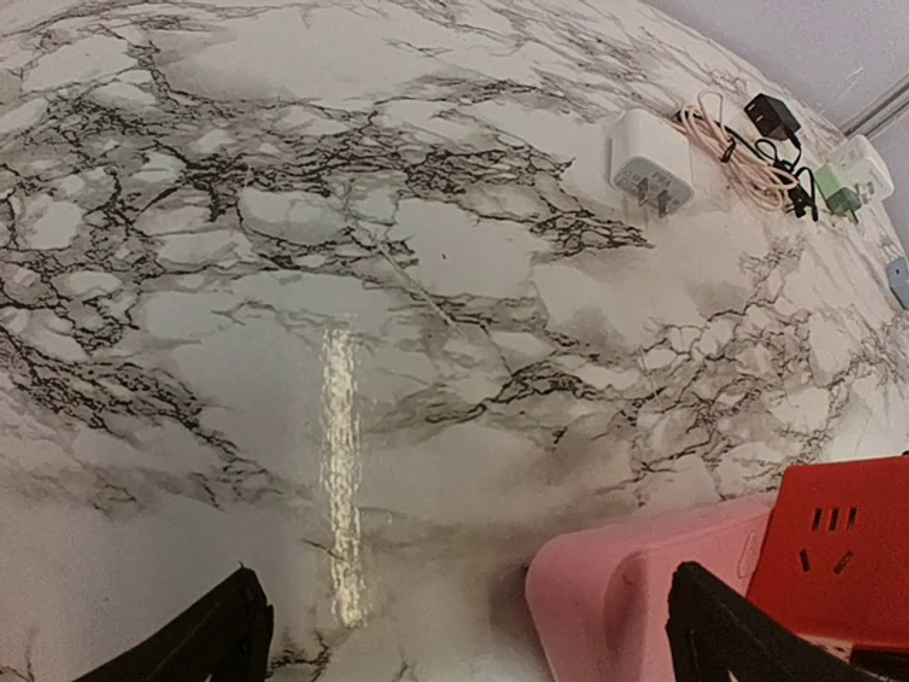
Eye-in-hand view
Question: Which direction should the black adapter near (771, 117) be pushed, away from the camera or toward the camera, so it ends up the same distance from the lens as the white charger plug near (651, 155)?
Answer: Toward the camera.

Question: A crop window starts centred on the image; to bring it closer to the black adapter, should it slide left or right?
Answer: Right.

